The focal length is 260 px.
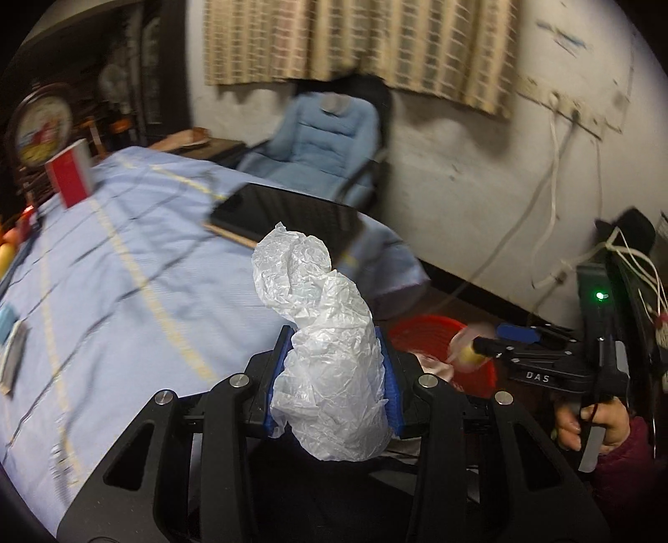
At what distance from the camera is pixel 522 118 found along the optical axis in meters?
0.58

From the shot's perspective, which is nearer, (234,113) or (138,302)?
(138,302)

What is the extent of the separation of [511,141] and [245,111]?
1310mm

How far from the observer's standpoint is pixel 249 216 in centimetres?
25.7

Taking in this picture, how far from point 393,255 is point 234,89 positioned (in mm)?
1448

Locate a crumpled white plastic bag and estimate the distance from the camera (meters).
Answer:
[322,334], 0.089 meters

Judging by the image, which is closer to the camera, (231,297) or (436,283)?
(231,297)

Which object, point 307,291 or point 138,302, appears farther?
point 138,302

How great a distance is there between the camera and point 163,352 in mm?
161

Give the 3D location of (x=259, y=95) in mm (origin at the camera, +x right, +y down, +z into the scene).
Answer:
(-396, -894, 1083)

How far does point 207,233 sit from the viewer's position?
10.59 inches

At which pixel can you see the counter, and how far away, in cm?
(125, 267), 22.7 cm

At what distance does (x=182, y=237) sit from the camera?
0.866ft

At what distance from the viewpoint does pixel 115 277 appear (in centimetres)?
21.5

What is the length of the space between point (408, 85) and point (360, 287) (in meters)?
0.75

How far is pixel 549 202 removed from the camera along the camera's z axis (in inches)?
26.52

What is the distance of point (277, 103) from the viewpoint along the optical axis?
105.5 cm

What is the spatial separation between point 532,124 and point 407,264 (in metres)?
0.78

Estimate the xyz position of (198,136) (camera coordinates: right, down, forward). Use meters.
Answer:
(-0.837, -0.800, 1.268)
